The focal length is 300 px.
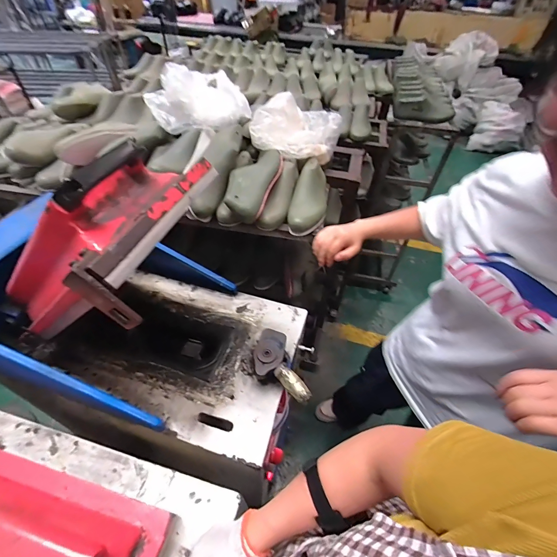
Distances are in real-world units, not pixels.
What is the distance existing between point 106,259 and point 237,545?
421mm

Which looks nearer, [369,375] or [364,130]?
[369,375]

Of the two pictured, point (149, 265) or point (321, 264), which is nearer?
point (321, 264)

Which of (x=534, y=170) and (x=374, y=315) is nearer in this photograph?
(x=534, y=170)

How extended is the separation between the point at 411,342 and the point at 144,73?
5.409 ft

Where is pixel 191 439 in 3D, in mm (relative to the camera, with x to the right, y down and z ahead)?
(-176, 327, 603)

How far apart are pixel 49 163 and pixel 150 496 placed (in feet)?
2.85

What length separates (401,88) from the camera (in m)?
1.49

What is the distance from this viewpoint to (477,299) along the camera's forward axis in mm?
498

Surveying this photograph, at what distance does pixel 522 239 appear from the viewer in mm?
452

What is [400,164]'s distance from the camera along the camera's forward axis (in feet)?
5.47

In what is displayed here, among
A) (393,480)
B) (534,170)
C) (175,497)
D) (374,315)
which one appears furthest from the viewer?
(374,315)

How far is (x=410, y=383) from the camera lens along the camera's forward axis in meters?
0.74

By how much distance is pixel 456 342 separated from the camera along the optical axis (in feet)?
1.87

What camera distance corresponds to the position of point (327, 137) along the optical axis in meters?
0.92

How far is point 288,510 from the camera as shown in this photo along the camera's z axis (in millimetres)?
405

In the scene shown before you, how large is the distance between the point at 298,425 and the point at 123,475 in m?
1.00

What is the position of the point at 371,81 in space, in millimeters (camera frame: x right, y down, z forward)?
(508, -1079, 1633)

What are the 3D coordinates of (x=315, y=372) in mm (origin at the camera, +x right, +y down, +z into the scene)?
(196, 494, 1565)

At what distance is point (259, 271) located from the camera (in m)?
1.06

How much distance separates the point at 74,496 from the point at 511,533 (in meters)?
0.61

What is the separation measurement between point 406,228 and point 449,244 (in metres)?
0.20

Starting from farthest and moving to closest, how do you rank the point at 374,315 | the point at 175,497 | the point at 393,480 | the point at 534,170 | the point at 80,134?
1. the point at 374,315
2. the point at 80,134
3. the point at 175,497
4. the point at 534,170
5. the point at 393,480
